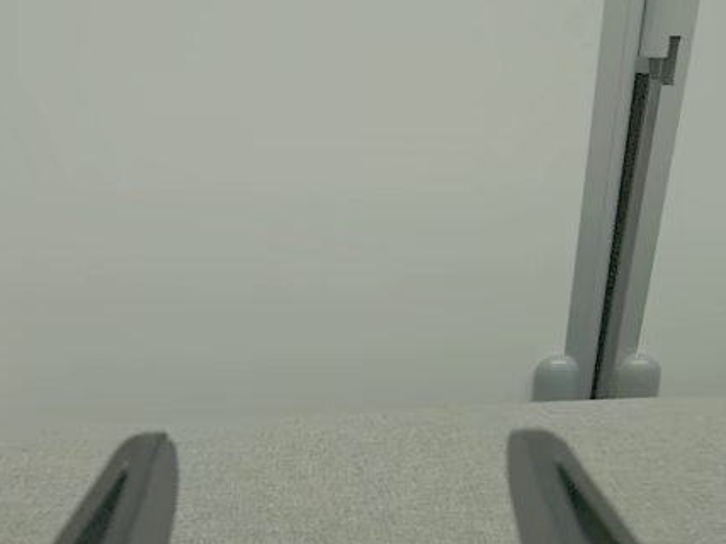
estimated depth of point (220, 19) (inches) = 25
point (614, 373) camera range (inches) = 30
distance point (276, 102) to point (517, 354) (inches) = 12
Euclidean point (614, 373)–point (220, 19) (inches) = 18
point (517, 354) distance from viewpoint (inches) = 30
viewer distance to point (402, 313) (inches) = 29
